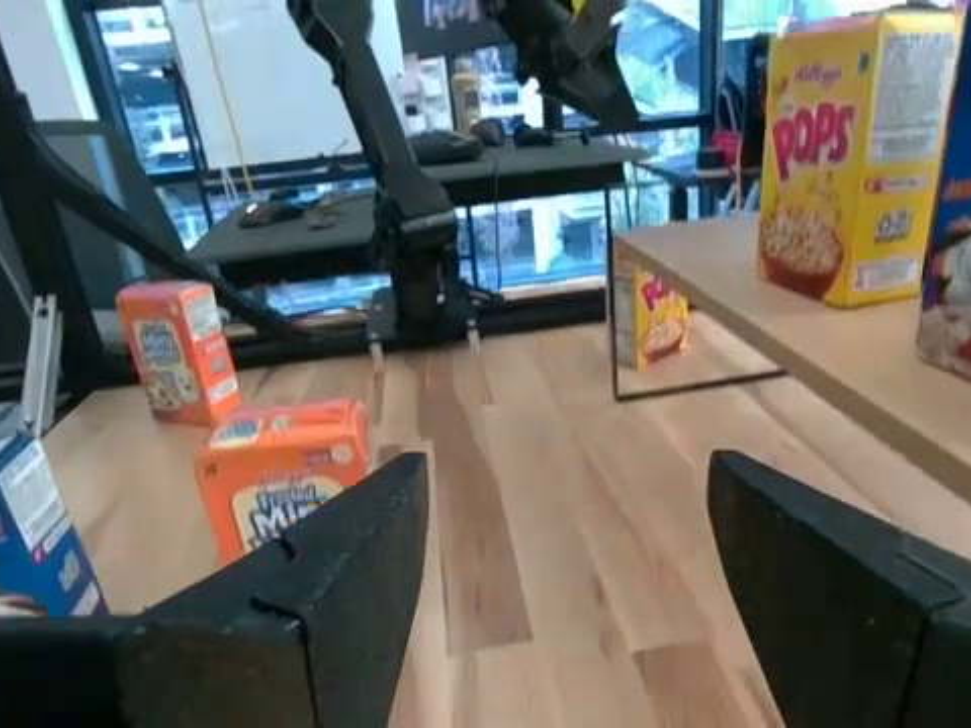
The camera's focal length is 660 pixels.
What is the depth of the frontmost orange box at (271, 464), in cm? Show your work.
Real size ≈ 8.2 cm
Endpoints: (205, 503), (365, 412)
Size in pixels = √((365 − 205)² + (503 − 412)²) = 184 px
Distance from the camera = focal length × real size ÷ size in pixels = 660 × 8.2 ÷ 184 = 29.4 cm
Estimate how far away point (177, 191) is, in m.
3.419
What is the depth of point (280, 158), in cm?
319.7
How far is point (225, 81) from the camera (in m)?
2.988
